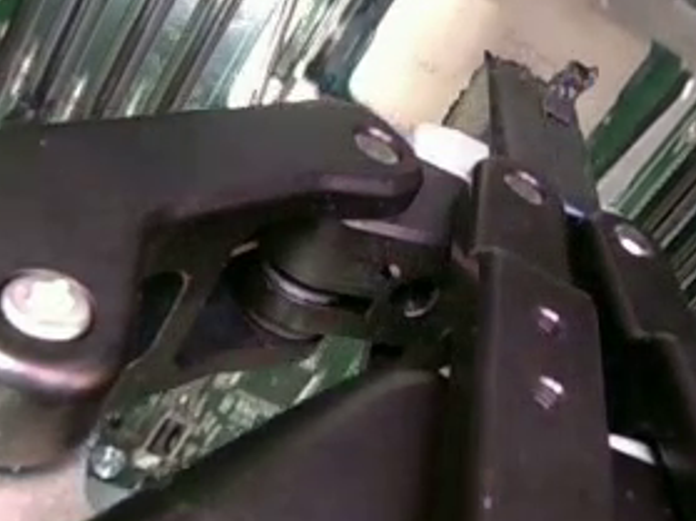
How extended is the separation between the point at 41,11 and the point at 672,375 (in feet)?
0.424

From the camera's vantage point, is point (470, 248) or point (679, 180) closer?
point (470, 248)

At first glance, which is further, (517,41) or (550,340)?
(517,41)

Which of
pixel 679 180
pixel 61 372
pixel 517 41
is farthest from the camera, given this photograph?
pixel 679 180

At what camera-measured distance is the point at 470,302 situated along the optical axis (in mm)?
93

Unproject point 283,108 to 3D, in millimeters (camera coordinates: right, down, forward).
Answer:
(-7, -17, 110)

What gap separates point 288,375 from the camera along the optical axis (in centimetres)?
22.6

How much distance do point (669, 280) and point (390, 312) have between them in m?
0.035

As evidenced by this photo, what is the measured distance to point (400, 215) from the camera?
0.112 meters

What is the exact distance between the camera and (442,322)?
10.0cm

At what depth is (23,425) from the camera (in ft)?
0.227

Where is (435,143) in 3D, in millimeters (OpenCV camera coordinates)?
(12, -16, 134)

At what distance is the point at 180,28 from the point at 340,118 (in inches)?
2.87

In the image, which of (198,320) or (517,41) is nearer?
(198,320)

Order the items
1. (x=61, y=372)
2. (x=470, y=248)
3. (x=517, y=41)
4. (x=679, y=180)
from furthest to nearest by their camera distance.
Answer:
(x=679, y=180)
(x=517, y=41)
(x=470, y=248)
(x=61, y=372)

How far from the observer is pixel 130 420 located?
23.2cm

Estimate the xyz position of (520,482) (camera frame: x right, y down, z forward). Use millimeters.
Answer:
(12, 16, 71)

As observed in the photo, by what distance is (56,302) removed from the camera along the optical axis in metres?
0.072

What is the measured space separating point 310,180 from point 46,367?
0.040 meters

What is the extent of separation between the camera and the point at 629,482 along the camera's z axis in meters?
0.089

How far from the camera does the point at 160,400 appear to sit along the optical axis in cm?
22.6

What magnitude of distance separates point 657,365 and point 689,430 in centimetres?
1.0

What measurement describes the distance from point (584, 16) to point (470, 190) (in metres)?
0.062
